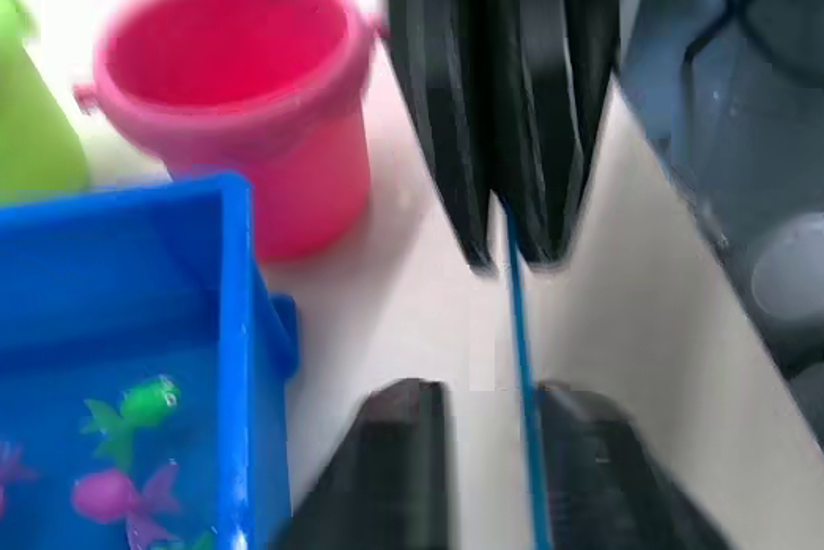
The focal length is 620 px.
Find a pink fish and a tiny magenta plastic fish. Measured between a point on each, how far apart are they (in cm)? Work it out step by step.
Pink fish: pixel (107, 498), depth ~ 20.6 cm
Tiny magenta plastic fish: pixel (148, 404), depth ~ 22.6 cm
Gap in the image plane ~ 3.1 cm
Depth gap = 22.6 - 20.6 = 2.0 cm
Total distance = sqrt(gap in the image plane**2 + depth gap**2) = sqrt(3.1**2 + 2.0**2) = 3.7 cm
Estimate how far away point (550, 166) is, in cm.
9.4
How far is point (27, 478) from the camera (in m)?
0.217
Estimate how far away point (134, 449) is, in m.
0.221
